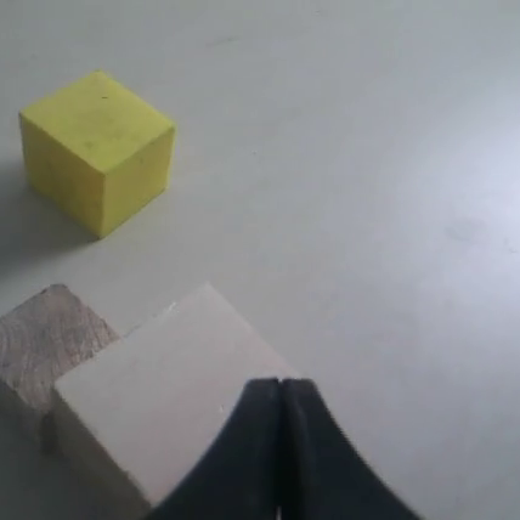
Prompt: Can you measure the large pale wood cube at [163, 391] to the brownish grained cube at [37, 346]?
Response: approx 2.5 inches

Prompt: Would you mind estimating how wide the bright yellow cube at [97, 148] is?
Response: I'd put it at 3.4 inches.

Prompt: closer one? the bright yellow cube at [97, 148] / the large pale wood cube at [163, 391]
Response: Closer: the large pale wood cube

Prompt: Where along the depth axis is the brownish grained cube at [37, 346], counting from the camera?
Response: Roughly 10.2 inches from the viewpoint.

